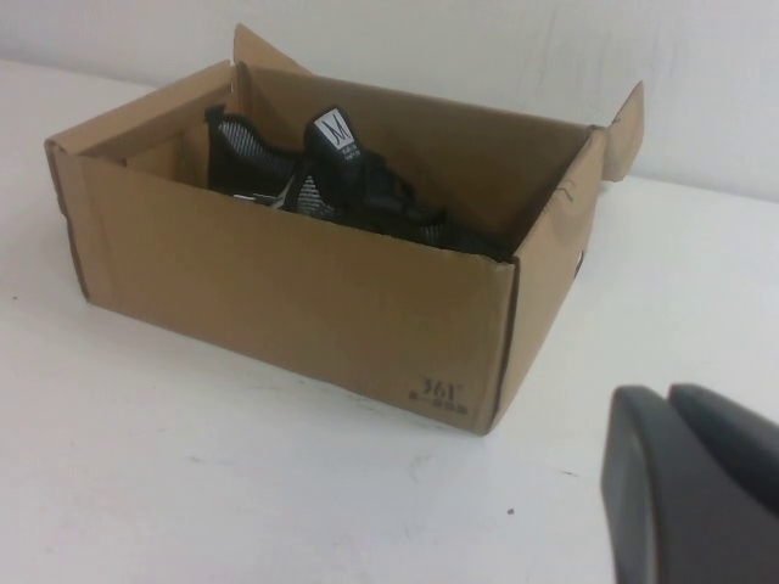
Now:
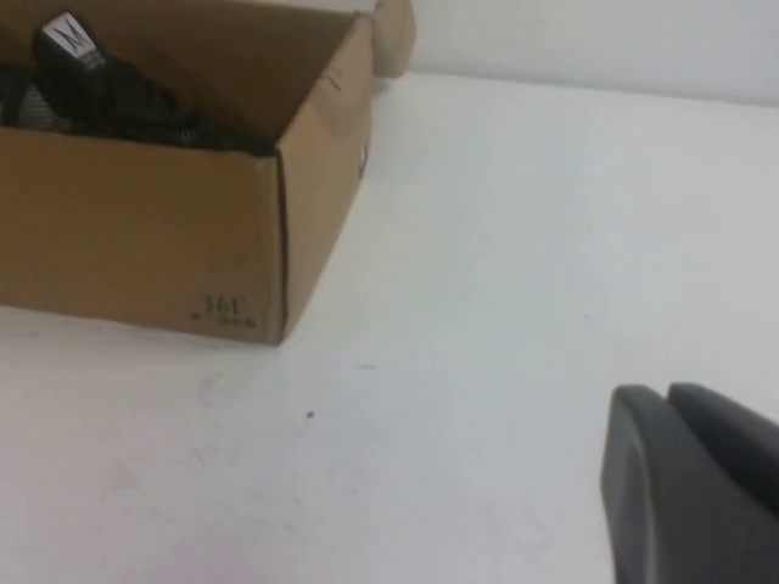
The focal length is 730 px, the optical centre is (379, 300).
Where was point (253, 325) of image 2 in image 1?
[464, 412]
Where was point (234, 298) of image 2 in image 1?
[451, 385]
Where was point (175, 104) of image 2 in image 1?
[413, 195]
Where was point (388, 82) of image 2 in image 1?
[609, 184]
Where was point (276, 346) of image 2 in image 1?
[483, 435]
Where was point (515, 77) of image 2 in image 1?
[744, 188]
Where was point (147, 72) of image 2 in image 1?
[390, 164]
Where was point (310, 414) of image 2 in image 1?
[511, 511]
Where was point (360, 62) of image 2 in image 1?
[594, 173]
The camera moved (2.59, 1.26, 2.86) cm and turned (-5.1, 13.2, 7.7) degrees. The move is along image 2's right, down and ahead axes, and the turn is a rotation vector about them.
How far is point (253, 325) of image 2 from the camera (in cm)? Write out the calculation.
Match in image 1: (464, 412)
Lens distortion: small
With the camera's turn undone = (464, 412) rotated by (5.1, -13.2, -7.7) degrees = (305, 345)
Disparity in x = 305 - 253 = 52 px
Pixels from centre = 305 - 379 = -74 px
Depth = (focal length * move right - pixels from centre * move ahead) / disparity = (730 * 2.59 - (-74) * 2.86) / 52 = (1890.7 - (-211.64)) / 52 = 2102.34 / 52 = 40.4 cm
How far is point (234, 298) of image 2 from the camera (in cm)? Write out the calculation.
Match in image 1: (451, 385)
Lens distortion: small
With the camera's turn undone = (451, 385) rotated by (5.1, -13.2, -7.7) degrees = (289, 321)
Disparity in x = 289 - 234 = 55 px
Pixels from centre = 289 - 379 = -90 px
Depth = (focal length * move right - pixels from centre * move ahead) / disparity = (730 * 2.59 - (-90) * 2.86) / 55 = (1890.7 - (-257.4)) / 55 = 2148.1 / 55 = 39.1 cm
